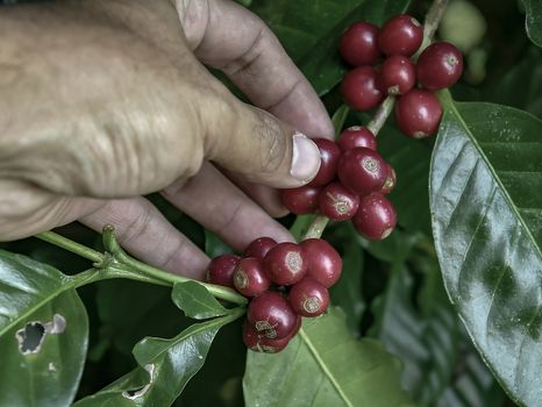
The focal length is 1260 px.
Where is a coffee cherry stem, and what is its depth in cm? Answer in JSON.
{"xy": [127, 266], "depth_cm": 36.5}
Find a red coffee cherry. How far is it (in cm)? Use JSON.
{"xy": [439, 66], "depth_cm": 38.8}
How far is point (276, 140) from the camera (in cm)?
37.0
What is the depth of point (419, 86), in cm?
40.1
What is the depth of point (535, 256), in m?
0.381
